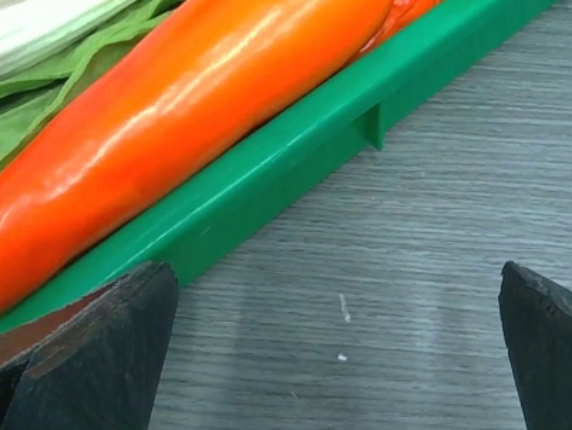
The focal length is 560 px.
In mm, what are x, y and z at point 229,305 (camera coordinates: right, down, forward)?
(-20, 32, 205)

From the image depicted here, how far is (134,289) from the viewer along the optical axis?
127 millimetres

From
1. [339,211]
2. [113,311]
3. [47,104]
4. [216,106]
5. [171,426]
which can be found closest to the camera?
[113,311]

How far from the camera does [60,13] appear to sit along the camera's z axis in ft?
0.536

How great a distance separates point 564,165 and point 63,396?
196mm

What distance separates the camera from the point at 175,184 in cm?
15.3

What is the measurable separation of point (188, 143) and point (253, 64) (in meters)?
0.027

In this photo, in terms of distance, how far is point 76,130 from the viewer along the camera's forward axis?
0.143 m

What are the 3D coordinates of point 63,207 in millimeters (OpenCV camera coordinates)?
(-54, -2, 143)

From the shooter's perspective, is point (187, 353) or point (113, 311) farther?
point (187, 353)

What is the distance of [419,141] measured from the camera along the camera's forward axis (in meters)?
0.226

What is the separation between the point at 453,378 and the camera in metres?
0.184

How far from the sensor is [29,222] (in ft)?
0.465

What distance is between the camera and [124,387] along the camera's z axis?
0.119 meters

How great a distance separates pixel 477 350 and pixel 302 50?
0.380 feet

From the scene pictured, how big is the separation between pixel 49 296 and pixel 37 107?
5.7cm

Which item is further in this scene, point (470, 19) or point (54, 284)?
point (470, 19)

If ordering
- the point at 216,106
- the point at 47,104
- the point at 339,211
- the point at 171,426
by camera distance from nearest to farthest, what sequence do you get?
the point at 216,106
the point at 47,104
the point at 171,426
the point at 339,211

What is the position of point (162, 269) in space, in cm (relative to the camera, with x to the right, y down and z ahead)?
(-3.0, 1.4, 14.5)

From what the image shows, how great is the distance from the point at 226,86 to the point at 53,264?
63mm

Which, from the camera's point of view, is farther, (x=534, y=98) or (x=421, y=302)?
(x=534, y=98)

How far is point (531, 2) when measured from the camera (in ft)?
0.716
